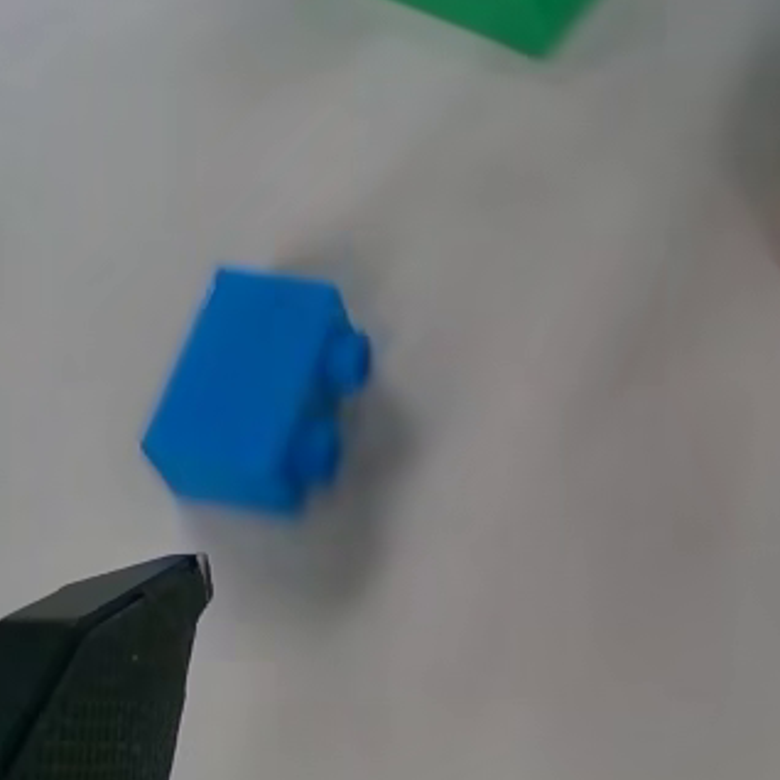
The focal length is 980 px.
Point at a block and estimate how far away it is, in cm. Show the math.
Location: (246, 425)
Edges: (224, 505), (297, 278)
Span in the image = √((297 - 224)² + (505 - 278)²) = 238 px
Real span ≈ 3.4 cm
Distance from the camera = focal length × real span / span in the image = 980 × 3.4 / 238 = 14.0 cm
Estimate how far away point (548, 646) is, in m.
0.135
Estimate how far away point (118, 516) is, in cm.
14.7
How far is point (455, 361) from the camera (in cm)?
15.6
